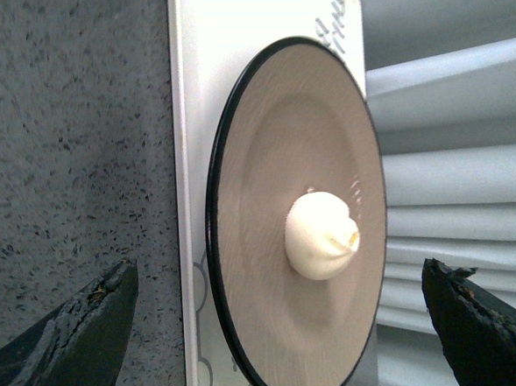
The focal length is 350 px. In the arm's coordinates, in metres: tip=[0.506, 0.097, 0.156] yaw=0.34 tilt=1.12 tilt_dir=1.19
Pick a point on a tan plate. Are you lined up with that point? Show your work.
Tan plate: pixel (296, 134)
Spot straight below the gripper: (91, 266)
Gap right in the image ~ 0.113 m
Gap up in the image ~ 0.092 m
Image right, in the arm's axes = (cos(yaw), sin(yaw)) = (cos(0.34), sin(0.34)) = (0.943, 0.333)
Image up, in the arm's axes = (-sin(yaw), cos(yaw)) = (-0.333, 0.943)
Move = gap right * image right + gap up * image up = 0.113 * (0.943, 0.333) + 0.092 * (-0.333, 0.943) = (0.076, 0.124) m
Target = tip + move = (0.506, 0.097) + (0.076, 0.124) = (0.582, 0.221) m
Length of the move = sqrt(0.076**2 + 0.124**2) = 0.145 m
Lined up (within 0.02 m)? 0.145 >= 0.02, so no
